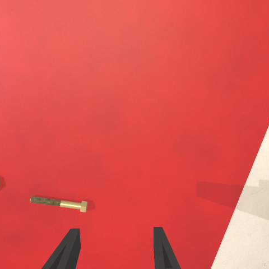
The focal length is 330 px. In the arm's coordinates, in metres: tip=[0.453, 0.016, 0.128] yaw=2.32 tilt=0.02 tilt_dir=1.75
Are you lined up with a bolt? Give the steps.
Bolt: pixel (60, 203)
Going straight down, the gripper lands at: (122, 167)
Error right in the image ~ -0.037 m
Error up in the image ~ -0.020 m
Image right, in the arm's axes = (cos(yaw), sin(yaw)) = (cos(2.32), sin(2.32)) = (-0.681, 0.732)
Image up, in the arm's axes = (-sin(yaw), cos(yaw)) = (-0.732, -0.681)
Move = error right * image right + error up * image up = -0.037 * (-0.681, 0.732) + (-0.020) * (-0.732, -0.681) = (0.040, -0.013) m
Target = tip + move = (0.453, 0.016) + (0.040, -0.013) = (0.493, 0.003) m
Distance to move = sqrt(0.040**2 + (-0.013)**2) = 0.042 m
Lined up (within 0.02 m)? 0.042 >= 0.02, so no
